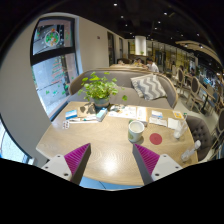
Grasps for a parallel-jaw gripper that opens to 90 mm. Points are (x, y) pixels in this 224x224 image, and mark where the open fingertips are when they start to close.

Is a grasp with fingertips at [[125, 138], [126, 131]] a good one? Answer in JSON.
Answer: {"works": false, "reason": "finger_hits_object"}

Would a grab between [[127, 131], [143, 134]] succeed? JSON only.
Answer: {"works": true}

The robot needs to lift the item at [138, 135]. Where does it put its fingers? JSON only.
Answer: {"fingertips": [[127, 131], [143, 134]]}

